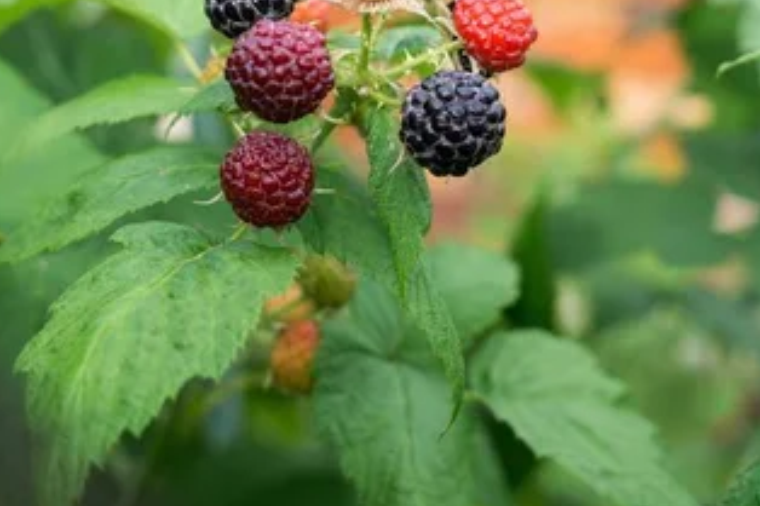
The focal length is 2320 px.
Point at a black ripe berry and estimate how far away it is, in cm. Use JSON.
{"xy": [453, 122], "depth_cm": 27.6}
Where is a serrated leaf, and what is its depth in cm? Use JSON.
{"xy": [410, 243], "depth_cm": 27.6}
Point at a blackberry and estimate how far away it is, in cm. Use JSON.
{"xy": [279, 71], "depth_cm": 27.6}
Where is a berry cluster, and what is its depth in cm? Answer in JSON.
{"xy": [357, 76], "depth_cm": 29.0}
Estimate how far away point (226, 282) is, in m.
0.28
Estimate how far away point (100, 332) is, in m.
0.27
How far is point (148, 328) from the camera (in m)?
0.27
